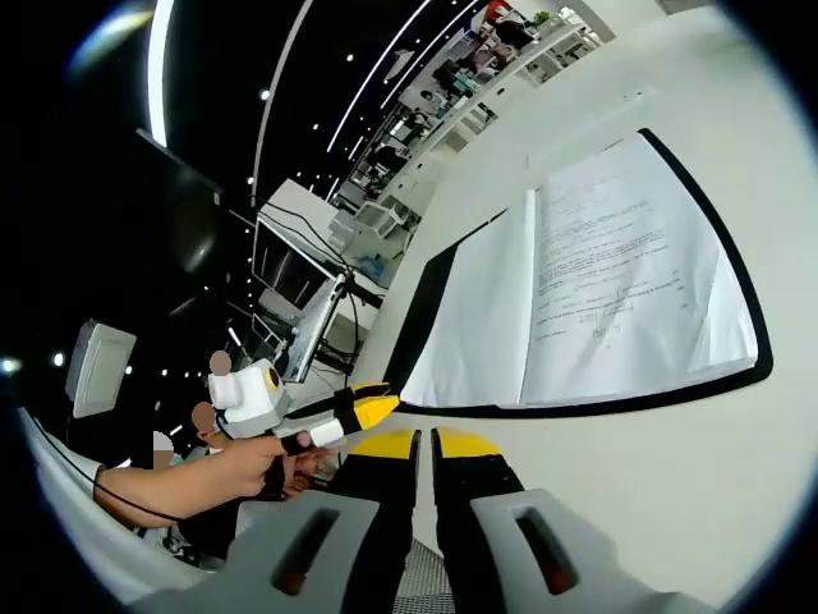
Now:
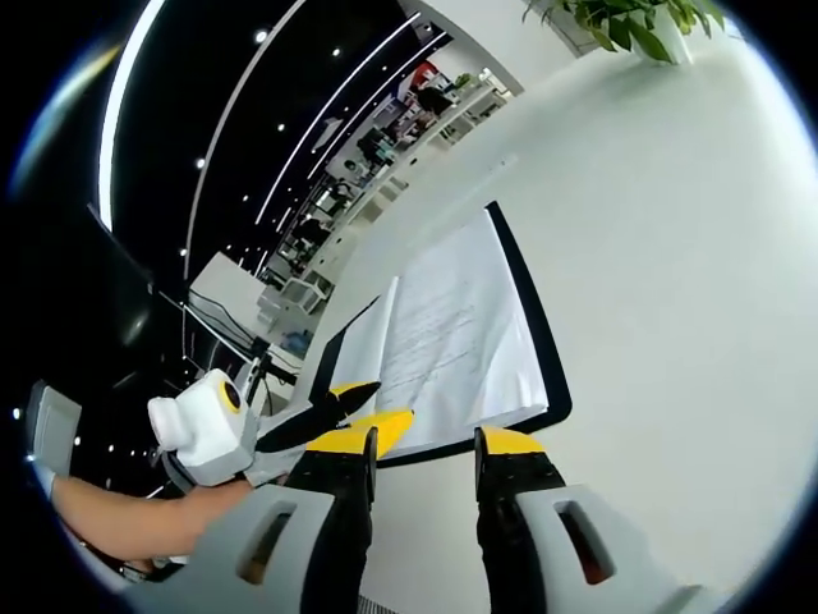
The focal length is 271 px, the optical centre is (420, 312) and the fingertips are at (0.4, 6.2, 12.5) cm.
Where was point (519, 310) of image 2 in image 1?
[722, 249]
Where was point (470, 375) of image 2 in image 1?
[683, 311]
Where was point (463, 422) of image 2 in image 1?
[684, 368]
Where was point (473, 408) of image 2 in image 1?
[695, 352]
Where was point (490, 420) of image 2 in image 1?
[708, 369]
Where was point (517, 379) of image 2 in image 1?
[738, 325]
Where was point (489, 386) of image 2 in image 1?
[712, 328]
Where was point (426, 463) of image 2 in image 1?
[618, 417]
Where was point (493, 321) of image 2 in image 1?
[697, 254]
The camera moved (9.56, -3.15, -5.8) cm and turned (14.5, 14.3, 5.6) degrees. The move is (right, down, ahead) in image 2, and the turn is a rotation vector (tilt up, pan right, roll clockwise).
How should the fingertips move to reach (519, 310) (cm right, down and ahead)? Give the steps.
Match in image 1: (722, 249)
Lens distortion: too large to triangulate
Depth: about 20.6 cm
Right of the camera: about 7.9 cm
Down from the camera: about -0.2 cm
From the fingertips = (right, down, depth) - fingertips = (7.9, -0.2, 20.6) - (0.4, 6.2, 12.5) = (7.5, -6.4, 8.1) cm
Between the fingers? no
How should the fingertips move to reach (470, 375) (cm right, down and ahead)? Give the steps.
Match in image 1: (683, 311)
Lens distortion: too large to triangulate
Depth: about 20.2 cm
Right of the camera: about 3.9 cm
Down from the camera: about 4.8 cm
From the fingertips = (right, down, depth) - fingertips = (3.9, 4.8, 20.2) - (0.4, 6.2, 12.5) = (3.5, -1.4, 7.7) cm
Between the fingers? no
